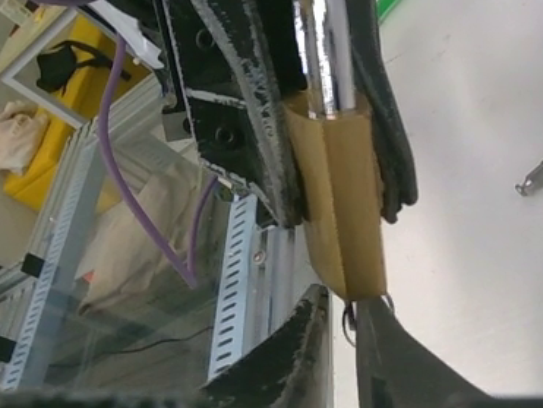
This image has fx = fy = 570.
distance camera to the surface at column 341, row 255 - 0.12 m
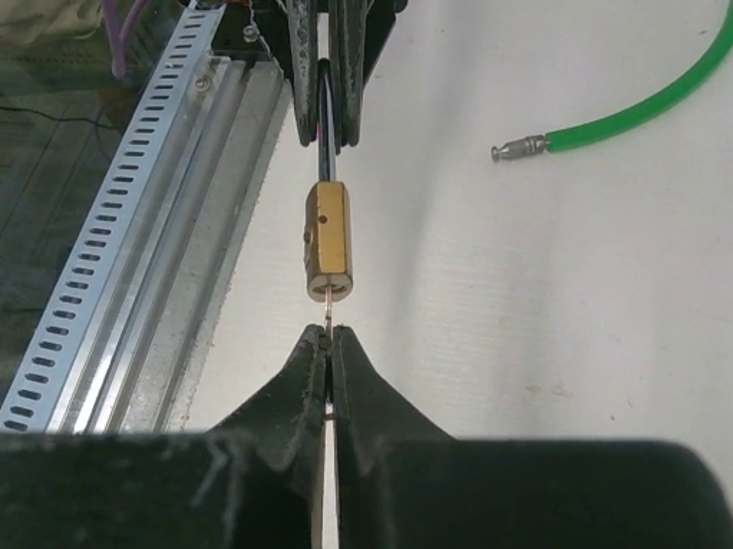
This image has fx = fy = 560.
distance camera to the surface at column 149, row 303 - 0.36 m
